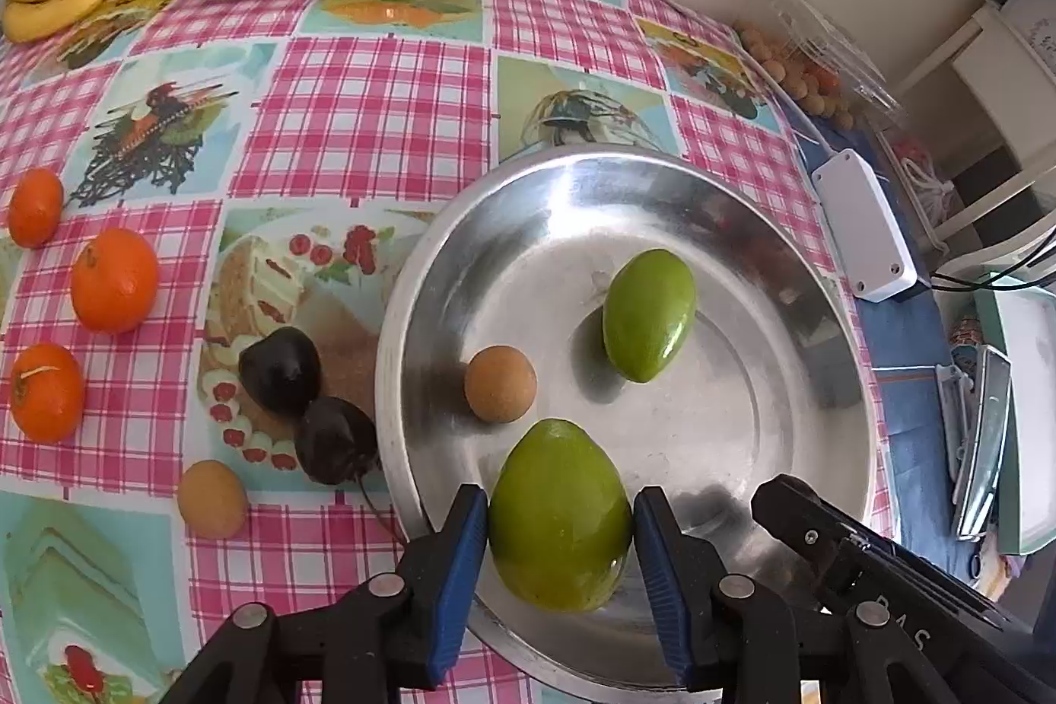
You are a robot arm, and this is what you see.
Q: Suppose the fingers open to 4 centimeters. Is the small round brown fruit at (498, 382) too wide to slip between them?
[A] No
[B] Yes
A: A
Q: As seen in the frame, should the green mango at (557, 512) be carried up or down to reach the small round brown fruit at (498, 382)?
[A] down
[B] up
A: B
